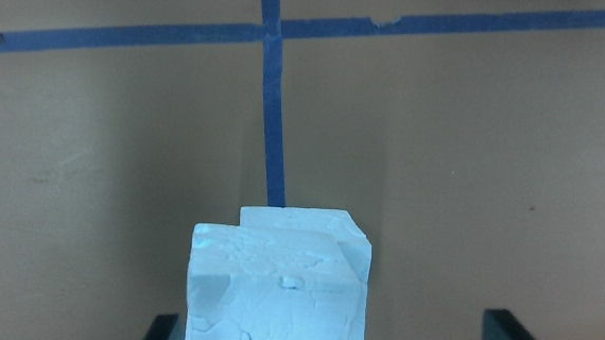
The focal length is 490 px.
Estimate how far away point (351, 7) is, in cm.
28.1
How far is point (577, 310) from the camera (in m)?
0.328
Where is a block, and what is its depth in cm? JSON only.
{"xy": [272, 293], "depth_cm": 19.5}
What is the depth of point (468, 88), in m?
0.294
